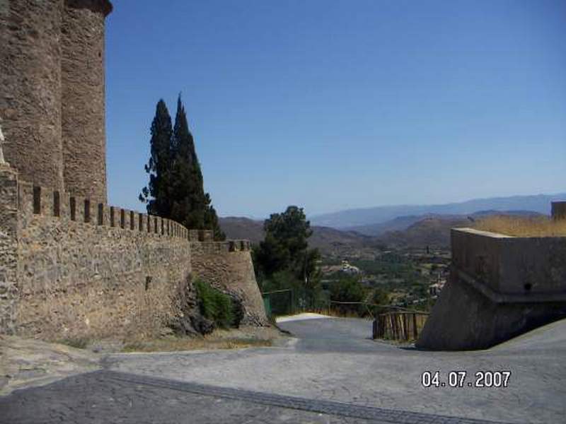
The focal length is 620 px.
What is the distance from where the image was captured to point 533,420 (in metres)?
4.66

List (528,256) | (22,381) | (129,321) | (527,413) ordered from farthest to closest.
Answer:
1. (129,321)
2. (528,256)
3. (22,381)
4. (527,413)

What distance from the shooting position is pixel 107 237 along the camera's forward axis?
12125 millimetres

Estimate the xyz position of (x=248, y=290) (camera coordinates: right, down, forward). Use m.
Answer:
(-1.32, 3.03, 23.98)

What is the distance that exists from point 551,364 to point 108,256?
8441 mm

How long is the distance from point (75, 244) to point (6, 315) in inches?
110

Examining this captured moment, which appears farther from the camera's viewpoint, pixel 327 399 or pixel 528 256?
pixel 528 256

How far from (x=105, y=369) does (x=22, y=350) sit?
1.17 meters

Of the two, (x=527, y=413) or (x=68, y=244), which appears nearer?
(x=527, y=413)

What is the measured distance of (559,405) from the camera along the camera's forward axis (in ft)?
16.6

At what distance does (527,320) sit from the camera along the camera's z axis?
992 centimetres

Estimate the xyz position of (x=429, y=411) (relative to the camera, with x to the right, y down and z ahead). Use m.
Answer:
(1.17, 1.59, 4.95)

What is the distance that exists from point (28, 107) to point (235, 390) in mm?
10685

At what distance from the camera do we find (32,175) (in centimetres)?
1422

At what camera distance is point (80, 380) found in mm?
5895

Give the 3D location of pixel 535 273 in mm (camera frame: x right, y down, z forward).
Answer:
(4042, 981, 9992)

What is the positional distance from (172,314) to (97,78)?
22.8 ft

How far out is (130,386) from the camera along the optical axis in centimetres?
570

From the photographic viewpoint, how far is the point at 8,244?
790 centimetres

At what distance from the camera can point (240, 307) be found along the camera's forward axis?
22.9 meters

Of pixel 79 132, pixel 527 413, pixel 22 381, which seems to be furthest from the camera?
pixel 79 132

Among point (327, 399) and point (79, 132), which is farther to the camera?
point (79, 132)

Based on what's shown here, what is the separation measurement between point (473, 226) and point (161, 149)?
24.5 meters
